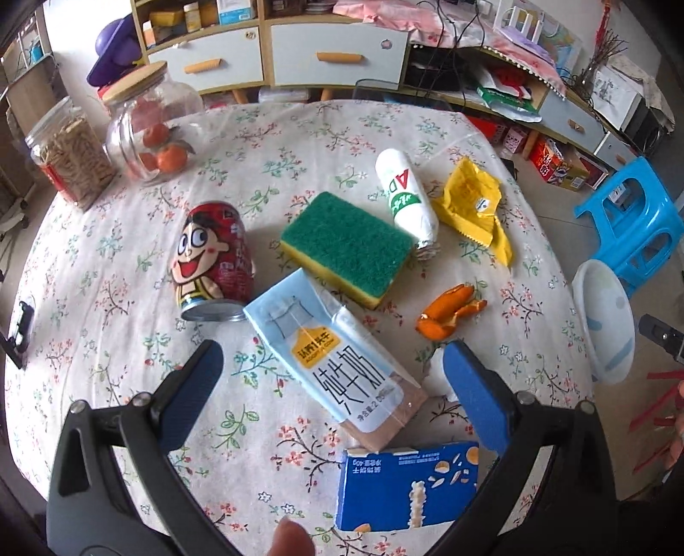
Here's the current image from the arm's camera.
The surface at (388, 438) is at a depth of 12.3 cm.
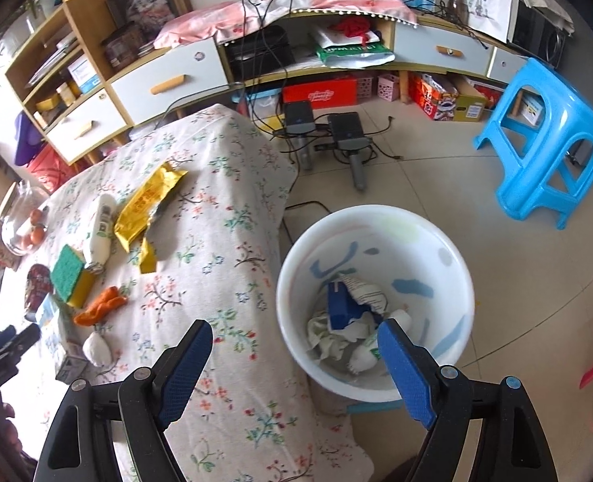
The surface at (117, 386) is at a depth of 5.9 cm.
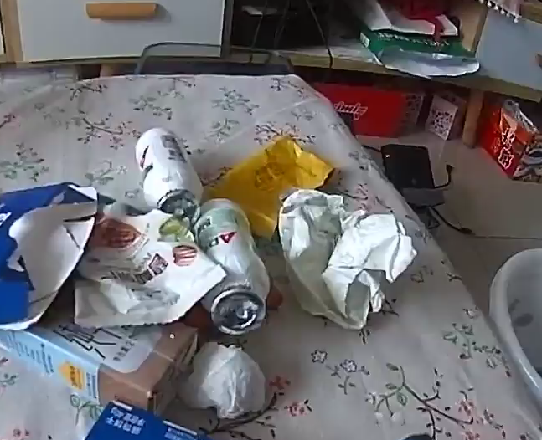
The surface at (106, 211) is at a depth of 29.1 cm.
